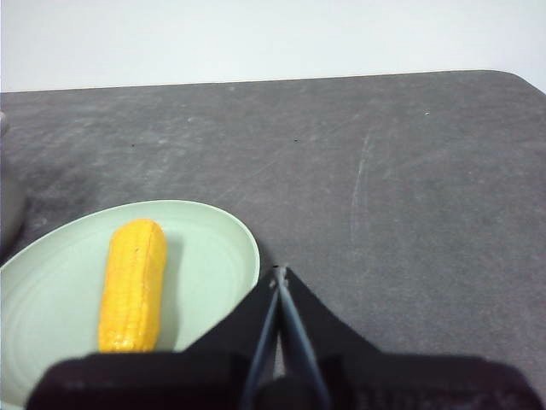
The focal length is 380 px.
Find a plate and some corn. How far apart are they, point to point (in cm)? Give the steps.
Plate: at (52, 281), depth ≈ 31.2 cm
Corn: at (135, 265), depth ≈ 26.9 cm
Offset across the image ≈ 8.5 cm
Depth offset = 31.2 - 26.9 = 4.3 cm
Total distance = sqrt(offset across the image^2 + depth offset^2) = sqrt(8.5^2 + 4.3^2) = 9.5 cm
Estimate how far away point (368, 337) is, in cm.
25.4
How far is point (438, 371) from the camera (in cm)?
5.5
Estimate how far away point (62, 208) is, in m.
0.42
